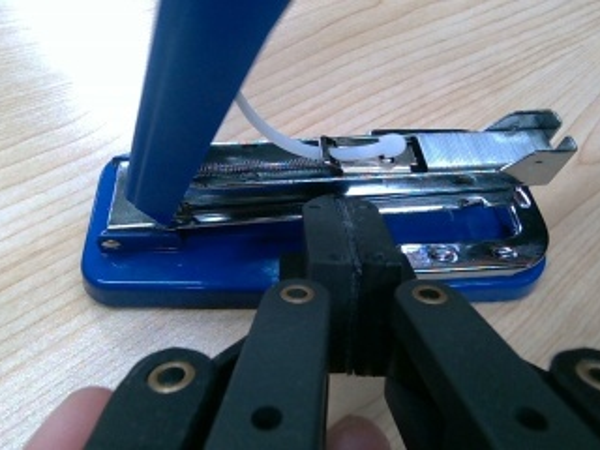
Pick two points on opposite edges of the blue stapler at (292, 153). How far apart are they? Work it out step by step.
Real size ≈ 11.1 cm
Edge pixels: (130, 153), (572, 153)
Size in the image = 572 - 130 = 442 px
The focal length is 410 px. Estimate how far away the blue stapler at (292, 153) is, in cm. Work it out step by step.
Distance from the camera = focal length × real size / size in the image = 410 × 11.1 / 442 = 10.3 cm
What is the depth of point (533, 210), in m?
0.120
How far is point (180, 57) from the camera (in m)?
0.063
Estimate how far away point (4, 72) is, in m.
0.164
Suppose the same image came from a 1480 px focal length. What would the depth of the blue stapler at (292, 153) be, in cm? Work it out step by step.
Distance from the camera = focal length × real size / size in the image = 1480 × 11.1 / 442 = 37.2 cm
